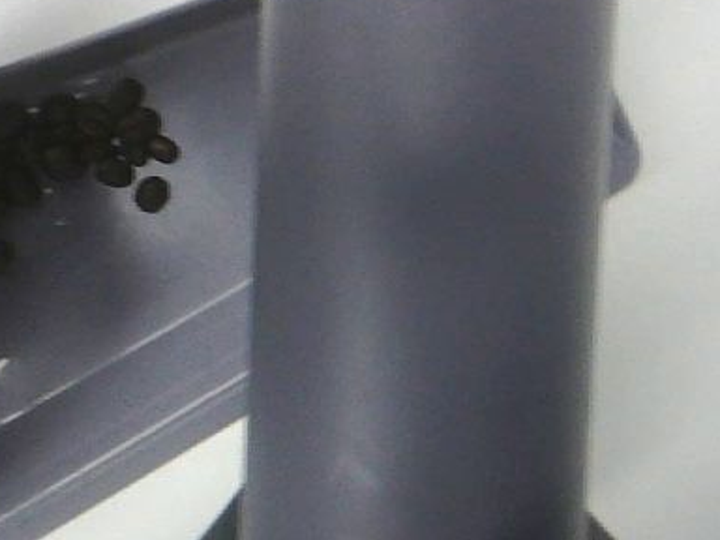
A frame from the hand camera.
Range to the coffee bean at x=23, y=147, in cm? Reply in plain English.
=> The camera sees the coffee bean at x=23, y=147 at a depth of 26.3 cm.
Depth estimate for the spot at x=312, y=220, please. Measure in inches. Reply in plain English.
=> The z-distance from the camera to the spot at x=312, y=220 is 3.1 in.
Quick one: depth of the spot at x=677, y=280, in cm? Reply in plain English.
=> The distance between the lens and the spot at x=677, y=280 is 25.9 cm.
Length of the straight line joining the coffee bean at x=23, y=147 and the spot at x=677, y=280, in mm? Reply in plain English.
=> The real-world distance between the coffee bean at x=23, y=147 and the spot at x=677, y=280 is approximately 184 mm.
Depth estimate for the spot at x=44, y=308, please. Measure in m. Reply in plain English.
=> The spot at x=44, y=308 is at a depth of 0.263 m.
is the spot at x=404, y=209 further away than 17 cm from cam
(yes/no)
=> no
